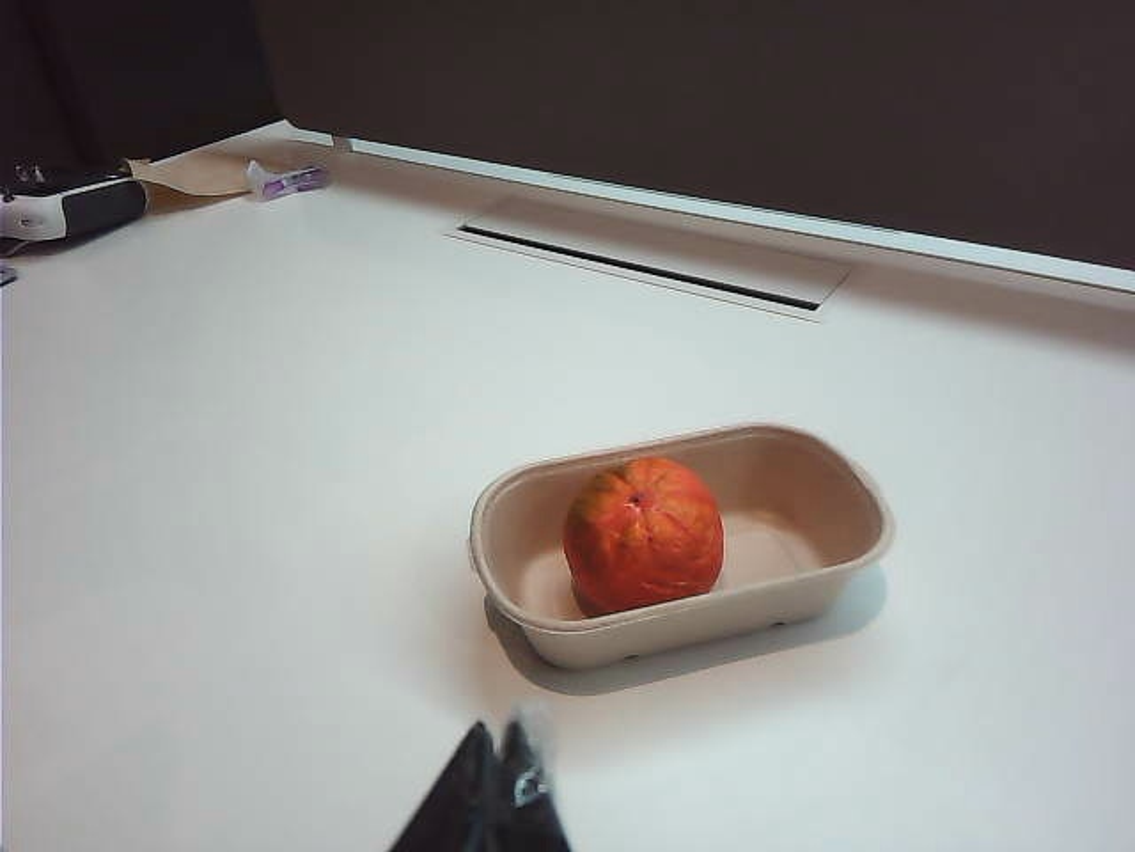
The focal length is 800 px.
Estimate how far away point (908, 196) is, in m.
0.677
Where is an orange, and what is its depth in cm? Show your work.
Pixel: (642, 535)
Edge pixels: (562, 549), (720, 515)
Size in the image = √((720 - 562)² + (549 - 515)²) = 162 px
True size ≈ 7.3 cm
Depth = focal length · true size / size in the image = 800 · 7.3 / 162 = 36.0 cm
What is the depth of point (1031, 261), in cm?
67.1
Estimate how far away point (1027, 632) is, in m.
0.368
